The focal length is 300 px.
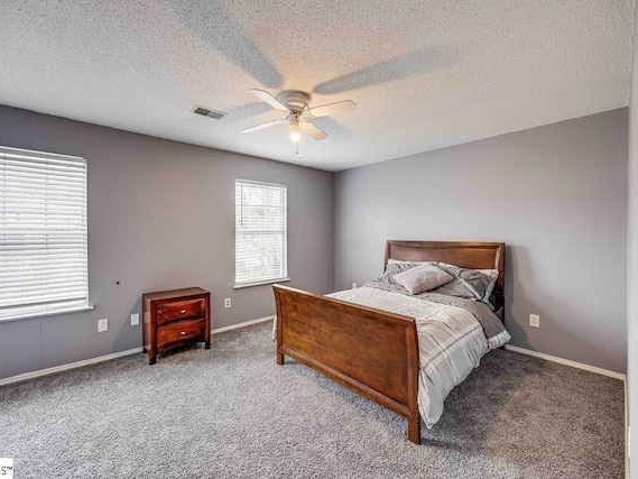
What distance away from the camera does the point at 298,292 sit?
2.73 meters

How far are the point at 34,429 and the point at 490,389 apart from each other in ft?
11.3

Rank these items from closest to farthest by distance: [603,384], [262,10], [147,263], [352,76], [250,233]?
[262,10]
[352,76]
[603,384]
[147,263]
[250,233]

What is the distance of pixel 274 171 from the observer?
14.9 ft

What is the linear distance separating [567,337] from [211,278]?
13.2 feet

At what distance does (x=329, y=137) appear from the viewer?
3.45m

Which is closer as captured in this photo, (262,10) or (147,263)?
(262,10)

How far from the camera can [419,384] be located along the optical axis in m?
1.93

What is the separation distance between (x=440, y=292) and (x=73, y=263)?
3804 mm

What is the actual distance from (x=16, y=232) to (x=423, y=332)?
11.7 ft

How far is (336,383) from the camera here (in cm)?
265

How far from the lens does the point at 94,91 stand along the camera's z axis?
229 cm

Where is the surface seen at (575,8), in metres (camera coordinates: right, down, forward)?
(1.28, -1.16, 1.55)

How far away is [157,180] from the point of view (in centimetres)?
340

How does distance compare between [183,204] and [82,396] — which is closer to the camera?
[82,396]

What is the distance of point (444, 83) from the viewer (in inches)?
89.1

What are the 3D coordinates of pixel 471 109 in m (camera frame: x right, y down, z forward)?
(1.37, -1.18, 2.76)

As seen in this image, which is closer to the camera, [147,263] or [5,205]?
[5,205]

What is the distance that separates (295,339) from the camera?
2854 mm

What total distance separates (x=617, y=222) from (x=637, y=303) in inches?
83.5

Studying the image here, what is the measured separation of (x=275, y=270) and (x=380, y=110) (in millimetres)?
2834

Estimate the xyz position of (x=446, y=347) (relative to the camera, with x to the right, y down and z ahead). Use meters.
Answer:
(0.92, 0.78, 2.22)

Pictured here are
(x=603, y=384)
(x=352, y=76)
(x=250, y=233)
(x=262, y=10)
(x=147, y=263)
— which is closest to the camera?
(x=262, y=10)
